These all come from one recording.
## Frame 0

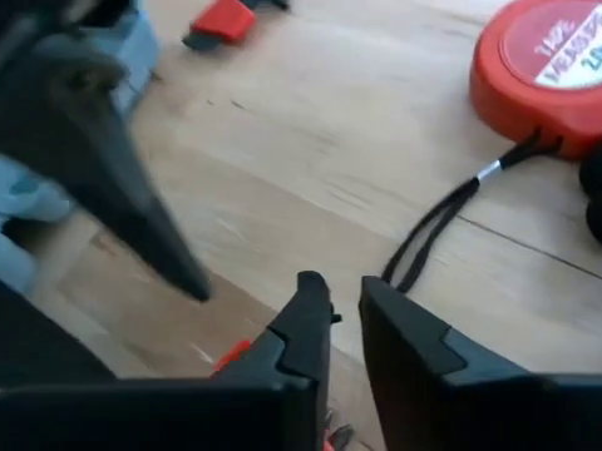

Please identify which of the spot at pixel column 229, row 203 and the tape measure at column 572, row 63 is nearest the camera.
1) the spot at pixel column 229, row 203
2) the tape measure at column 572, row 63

2)

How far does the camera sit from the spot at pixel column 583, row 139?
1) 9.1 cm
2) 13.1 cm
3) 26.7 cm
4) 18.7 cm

2)

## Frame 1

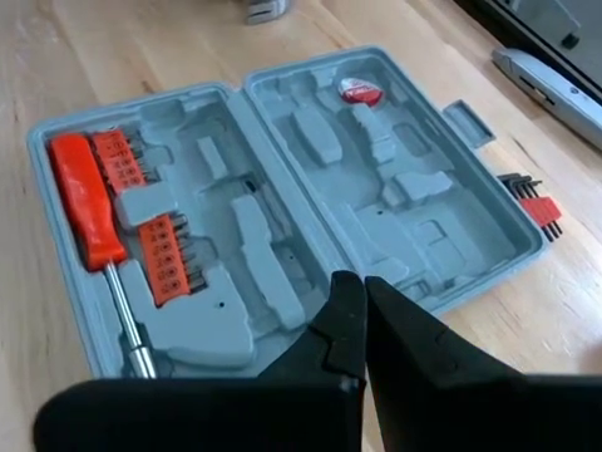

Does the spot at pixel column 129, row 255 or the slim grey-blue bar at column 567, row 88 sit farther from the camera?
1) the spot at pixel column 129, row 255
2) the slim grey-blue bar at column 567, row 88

2)

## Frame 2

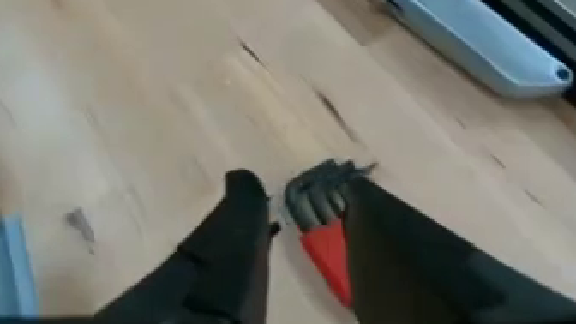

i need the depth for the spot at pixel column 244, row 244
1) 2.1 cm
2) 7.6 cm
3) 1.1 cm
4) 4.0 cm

2)

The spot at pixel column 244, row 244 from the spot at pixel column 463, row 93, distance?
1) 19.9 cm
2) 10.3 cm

1)

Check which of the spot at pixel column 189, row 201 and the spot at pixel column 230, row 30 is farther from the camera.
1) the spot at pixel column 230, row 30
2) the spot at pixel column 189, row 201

1)

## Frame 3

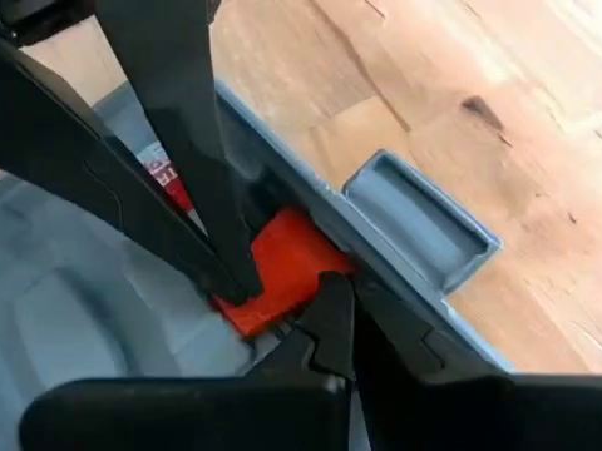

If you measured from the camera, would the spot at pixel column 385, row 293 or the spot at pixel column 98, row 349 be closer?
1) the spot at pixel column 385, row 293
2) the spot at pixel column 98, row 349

1)

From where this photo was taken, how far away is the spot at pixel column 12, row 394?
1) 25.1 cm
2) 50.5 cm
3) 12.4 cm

3)

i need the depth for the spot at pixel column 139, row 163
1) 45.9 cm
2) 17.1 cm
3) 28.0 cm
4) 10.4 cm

4)

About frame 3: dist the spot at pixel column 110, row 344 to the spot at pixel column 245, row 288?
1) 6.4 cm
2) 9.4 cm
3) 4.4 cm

3)

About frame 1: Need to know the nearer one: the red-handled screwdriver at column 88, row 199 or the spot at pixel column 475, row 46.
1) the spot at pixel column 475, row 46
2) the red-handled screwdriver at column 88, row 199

2)

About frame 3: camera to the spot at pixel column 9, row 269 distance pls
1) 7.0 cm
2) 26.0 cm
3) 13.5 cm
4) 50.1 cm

3)

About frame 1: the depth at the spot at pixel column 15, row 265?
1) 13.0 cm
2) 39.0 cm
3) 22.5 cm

3)

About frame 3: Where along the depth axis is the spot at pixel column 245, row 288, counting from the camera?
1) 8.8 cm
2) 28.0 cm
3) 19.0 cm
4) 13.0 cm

4)

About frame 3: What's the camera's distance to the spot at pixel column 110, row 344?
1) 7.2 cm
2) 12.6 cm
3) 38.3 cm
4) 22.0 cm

2)

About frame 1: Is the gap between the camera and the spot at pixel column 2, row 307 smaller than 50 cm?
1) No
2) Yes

2)

